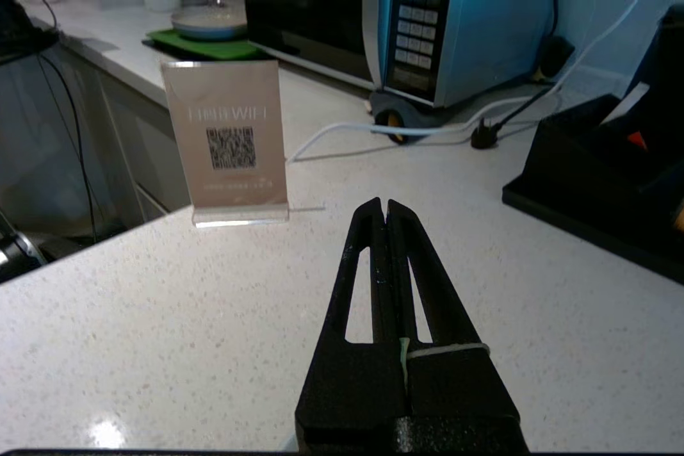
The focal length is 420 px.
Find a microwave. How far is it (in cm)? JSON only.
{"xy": [431, 50], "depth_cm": 57.6}
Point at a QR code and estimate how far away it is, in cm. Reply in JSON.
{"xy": [229, 139], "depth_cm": 40.1}
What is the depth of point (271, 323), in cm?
33.9
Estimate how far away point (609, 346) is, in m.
0.332
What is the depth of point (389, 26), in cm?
60.1
